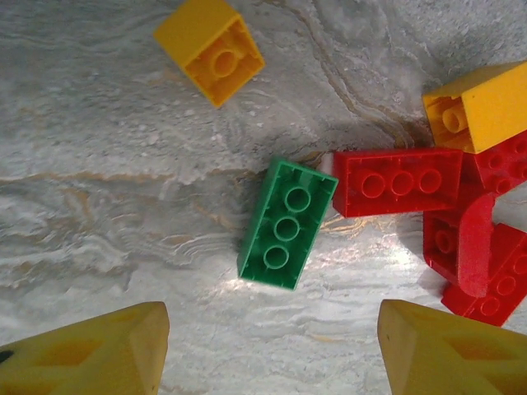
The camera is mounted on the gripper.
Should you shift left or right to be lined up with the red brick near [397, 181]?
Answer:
right
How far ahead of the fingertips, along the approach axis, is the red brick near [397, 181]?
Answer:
approximately 9.0 centimetres
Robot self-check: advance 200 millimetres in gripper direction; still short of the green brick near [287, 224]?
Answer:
no
